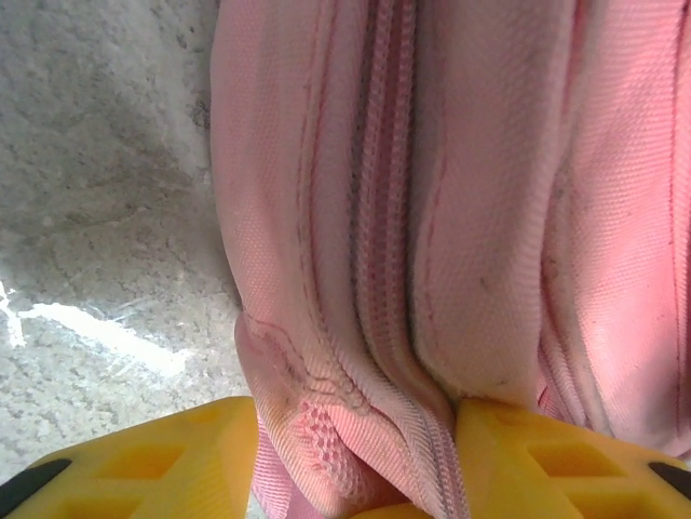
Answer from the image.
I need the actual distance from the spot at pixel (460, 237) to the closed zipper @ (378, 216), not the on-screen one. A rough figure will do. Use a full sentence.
distance from the spot at pixel (460, 237) to the closed zipper @ (378, 216) is roughly 16 mm

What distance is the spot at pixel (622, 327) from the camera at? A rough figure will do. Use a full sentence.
The distance from the camera to the spot at pixel (622, 327) is 93 mm.

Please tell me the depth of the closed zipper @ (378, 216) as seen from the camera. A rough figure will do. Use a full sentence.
As far as I can tell, the closed zipper @ (378, 216) is 79 mm from the camera.

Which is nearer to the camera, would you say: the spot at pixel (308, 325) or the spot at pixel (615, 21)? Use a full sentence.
In the comparison between the spot at pixel (308, 325) and the spot at pixel (615, 21), the closer to the camera is the spot at pixel (615, 21).

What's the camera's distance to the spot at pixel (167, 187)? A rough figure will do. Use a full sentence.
The camera sees the spot at pixel (167, 187) at a depth of 97 mm.

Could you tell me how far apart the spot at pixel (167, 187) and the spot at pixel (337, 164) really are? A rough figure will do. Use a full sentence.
Measured point to point, the spot at pixel (167, 187) and the spot at pixel (337, 164) are 43 mm apart.

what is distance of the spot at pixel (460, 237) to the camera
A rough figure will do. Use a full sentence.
The z-distance from the camera to the spot at pixel (460, 237) is 72 mm.

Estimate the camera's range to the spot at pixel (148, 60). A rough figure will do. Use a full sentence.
From the lens, the spot at pixel (148, 60) is about 82 mm away.

